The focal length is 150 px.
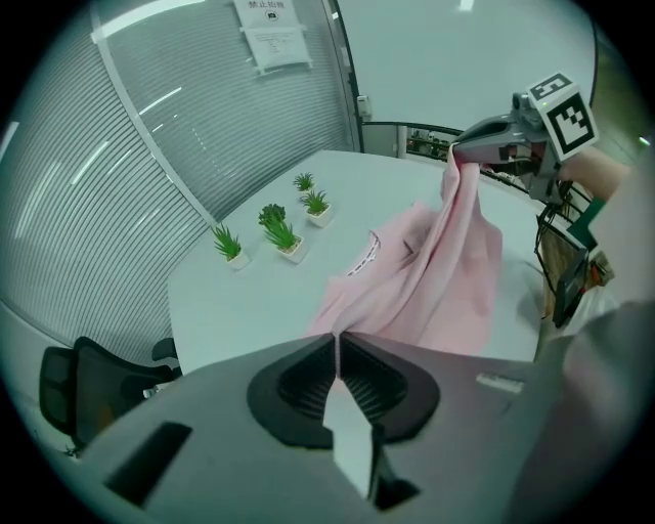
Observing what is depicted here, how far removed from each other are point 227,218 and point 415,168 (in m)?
0.77

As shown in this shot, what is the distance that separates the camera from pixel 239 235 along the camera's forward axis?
0.47 metres

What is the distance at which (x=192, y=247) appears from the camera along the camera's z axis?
1.711ft

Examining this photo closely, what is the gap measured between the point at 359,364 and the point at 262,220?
1.228ft

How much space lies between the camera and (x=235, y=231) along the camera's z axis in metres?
0.49

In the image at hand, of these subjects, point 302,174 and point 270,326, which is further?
point 302,174

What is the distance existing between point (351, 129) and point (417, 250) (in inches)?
43.34

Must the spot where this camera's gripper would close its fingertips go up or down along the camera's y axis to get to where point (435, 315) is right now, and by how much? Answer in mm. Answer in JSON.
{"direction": "down", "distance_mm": 41}

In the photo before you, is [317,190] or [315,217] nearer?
[315,217]

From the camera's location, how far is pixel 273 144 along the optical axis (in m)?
0.64

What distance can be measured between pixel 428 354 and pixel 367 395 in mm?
45

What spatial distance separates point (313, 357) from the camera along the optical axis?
0.08 metres

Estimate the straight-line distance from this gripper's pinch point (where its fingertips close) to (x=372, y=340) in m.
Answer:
0.03

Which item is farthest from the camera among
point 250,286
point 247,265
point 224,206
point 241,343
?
point 224,206

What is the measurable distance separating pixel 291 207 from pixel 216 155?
43.6cm

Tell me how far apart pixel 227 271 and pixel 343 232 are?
336 mm

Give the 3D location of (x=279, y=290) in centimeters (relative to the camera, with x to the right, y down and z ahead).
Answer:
(-11.1, 6.6, 31.6)

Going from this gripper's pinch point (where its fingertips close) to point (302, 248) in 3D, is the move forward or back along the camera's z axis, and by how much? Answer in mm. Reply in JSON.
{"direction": "forward", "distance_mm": 222}

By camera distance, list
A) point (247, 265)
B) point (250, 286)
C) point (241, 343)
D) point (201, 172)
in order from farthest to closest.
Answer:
point (201, 172), point (247, 265), point (250, 286), point (241, 343)

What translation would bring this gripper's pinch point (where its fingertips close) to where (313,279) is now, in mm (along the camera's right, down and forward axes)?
(-46, -11, 203)

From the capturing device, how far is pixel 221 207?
60.6cm

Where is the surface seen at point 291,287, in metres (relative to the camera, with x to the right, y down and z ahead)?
(-0.086, 0.058, 0.315)

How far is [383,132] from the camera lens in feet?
4.21

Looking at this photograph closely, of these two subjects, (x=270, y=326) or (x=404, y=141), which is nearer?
(x=270, y=326)

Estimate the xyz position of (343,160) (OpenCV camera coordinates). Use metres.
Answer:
(0.050, -0.447, 0.624)

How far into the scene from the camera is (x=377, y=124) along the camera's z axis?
72.0cm

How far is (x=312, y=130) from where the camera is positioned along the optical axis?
74.0 cm
